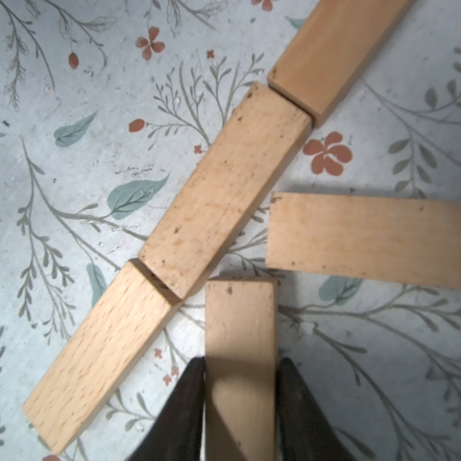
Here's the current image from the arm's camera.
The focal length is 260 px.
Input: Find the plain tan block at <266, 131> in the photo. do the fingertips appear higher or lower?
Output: Lower.
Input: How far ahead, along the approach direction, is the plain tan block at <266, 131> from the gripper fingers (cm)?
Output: 3.2 cm.
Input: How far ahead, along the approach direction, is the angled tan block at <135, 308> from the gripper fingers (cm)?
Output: 1.1 cm.
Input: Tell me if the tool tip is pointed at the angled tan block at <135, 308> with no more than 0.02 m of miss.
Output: No.
